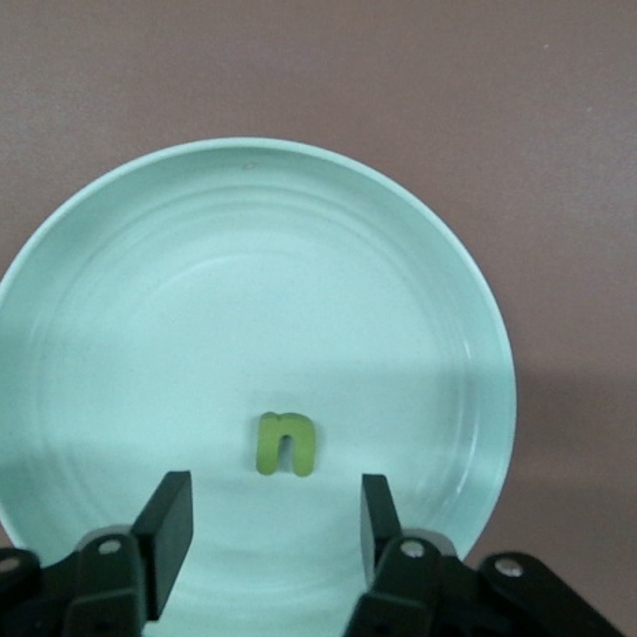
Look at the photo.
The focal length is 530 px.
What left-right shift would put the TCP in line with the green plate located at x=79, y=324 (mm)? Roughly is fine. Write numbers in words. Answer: Eighty millimetres to the left
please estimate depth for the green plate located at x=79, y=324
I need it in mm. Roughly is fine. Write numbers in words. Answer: Two hundred six millimetres
